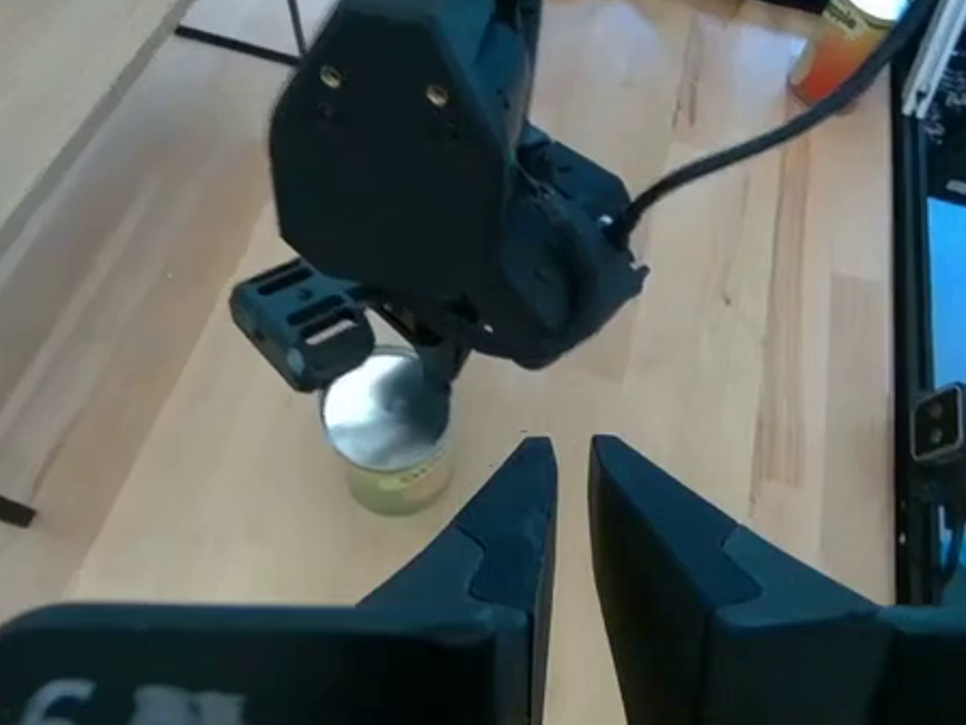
1. Left or right of the claw is the can at (386, 409)?
a. left
b. right
a. left
2. From the fingertips, how far forward (along the gripper axis) is the can at (386, 409)?
a. 0.222 m
b. 0.385 m
c. 0.666 m
a. 0.222 m
